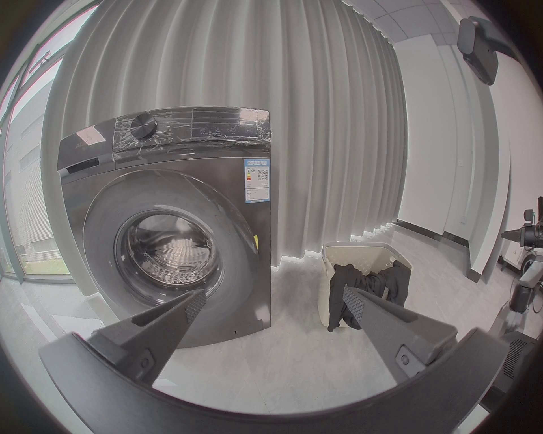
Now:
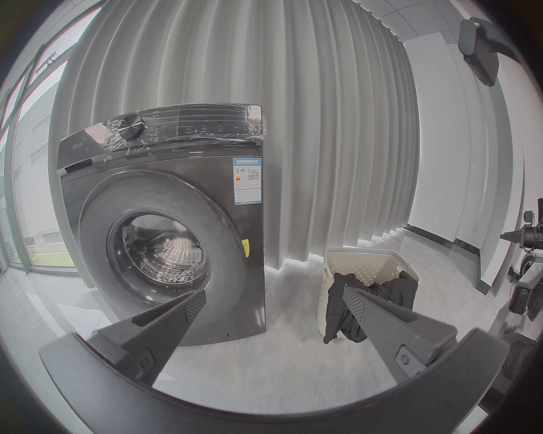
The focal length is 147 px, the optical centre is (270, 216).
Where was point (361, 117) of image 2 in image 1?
[352, 119]
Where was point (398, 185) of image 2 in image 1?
[386, 183]
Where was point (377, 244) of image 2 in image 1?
[368, 239]
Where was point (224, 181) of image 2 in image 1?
[236, 181]
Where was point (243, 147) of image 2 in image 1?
[253, 149]
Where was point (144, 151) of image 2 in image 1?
[157, 151]
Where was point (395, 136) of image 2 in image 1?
[384, 136]
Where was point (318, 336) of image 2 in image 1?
[320, 327]
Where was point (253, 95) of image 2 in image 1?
[251, 97]
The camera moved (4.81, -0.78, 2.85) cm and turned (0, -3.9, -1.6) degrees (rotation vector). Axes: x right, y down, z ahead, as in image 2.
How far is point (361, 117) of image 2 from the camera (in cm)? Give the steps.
In image 1: (352, 119)
Lens distortion: too large to triangulate
Depth ≈ 87.2 cm
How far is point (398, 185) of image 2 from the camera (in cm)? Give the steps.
In image 1: (386, 183)
Lens distortion: too large to triangulate
Depth ≈ 128.0 cm
